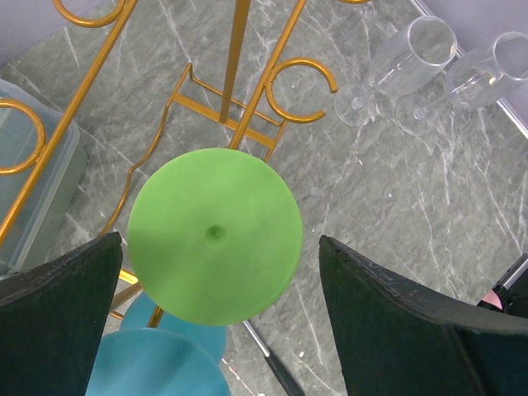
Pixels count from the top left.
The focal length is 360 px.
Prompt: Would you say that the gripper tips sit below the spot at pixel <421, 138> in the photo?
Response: yes

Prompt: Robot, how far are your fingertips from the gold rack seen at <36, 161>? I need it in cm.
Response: 9.1 centimetres

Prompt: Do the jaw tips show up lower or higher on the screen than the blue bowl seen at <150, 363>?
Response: higher

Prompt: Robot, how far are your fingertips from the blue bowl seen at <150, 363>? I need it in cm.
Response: 5.6 centimetres

